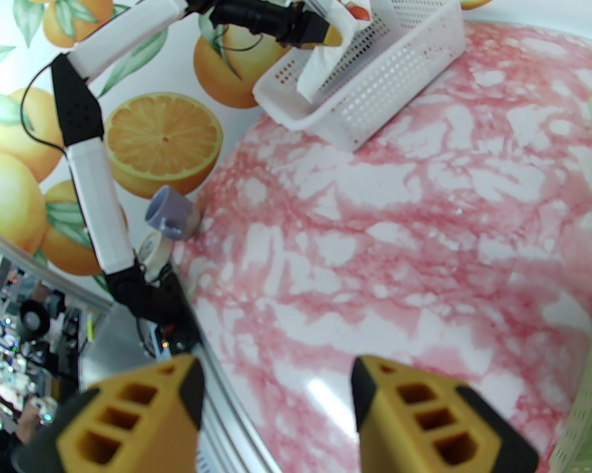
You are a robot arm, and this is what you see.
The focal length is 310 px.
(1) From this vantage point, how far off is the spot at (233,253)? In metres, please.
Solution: 0.485
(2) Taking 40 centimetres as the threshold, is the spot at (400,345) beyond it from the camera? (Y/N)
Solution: N.
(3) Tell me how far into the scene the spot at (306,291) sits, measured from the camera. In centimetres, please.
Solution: 35.1
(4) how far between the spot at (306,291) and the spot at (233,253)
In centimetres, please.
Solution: 17.2
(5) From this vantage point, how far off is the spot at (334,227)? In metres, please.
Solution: 0.372
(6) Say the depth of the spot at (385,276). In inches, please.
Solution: 11.5
